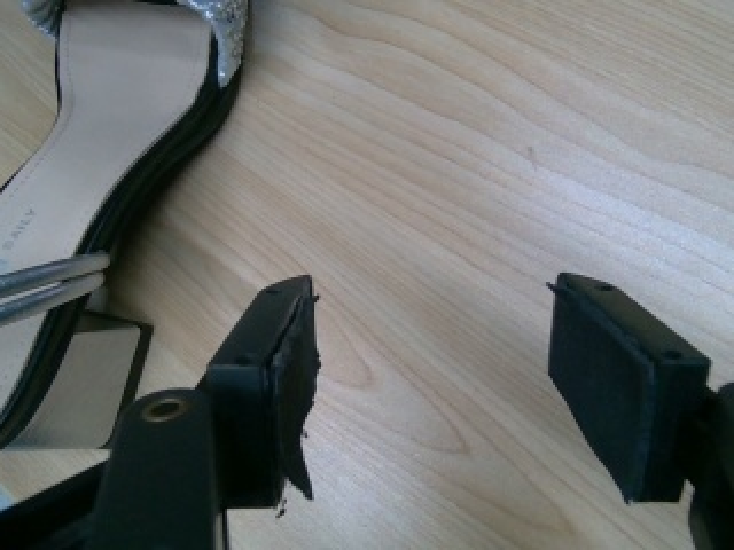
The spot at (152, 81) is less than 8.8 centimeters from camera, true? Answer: No
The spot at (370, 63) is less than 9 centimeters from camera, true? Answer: No
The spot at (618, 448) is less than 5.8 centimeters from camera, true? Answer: No
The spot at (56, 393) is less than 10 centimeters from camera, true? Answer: No
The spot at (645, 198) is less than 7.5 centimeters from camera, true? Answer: No
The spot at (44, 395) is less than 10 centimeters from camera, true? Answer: No
